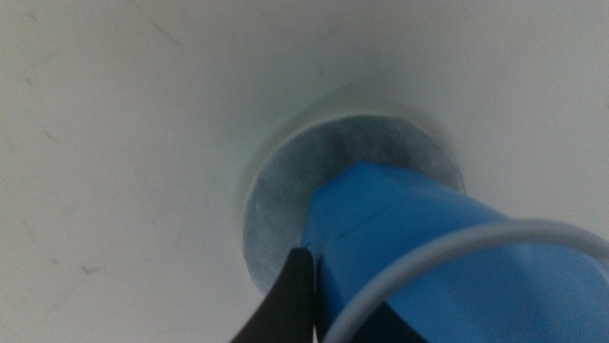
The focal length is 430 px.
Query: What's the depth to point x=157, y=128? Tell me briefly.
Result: Roughly 150 mm from the viewpoint.
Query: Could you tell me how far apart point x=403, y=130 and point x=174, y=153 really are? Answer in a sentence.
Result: My estimate is 85 mm.
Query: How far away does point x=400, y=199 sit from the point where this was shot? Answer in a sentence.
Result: I'd estimate 160 mm.
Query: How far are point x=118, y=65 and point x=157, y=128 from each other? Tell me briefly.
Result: Around 24 mm.
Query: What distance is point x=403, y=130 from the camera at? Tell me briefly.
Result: 164 mm, roughly.
